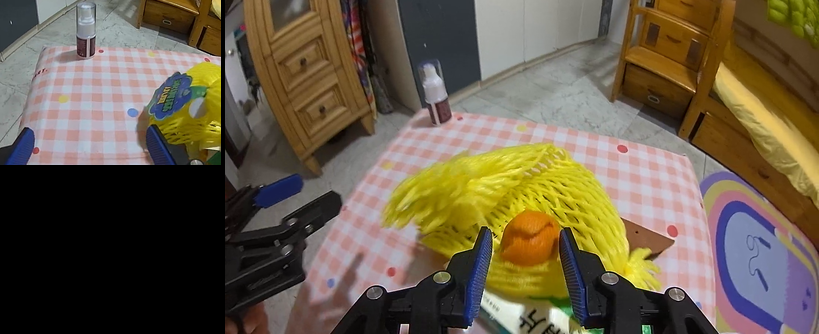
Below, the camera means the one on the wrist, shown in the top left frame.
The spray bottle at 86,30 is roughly 3 centimeters across.
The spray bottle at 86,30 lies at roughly 28 centimeters from the camera.
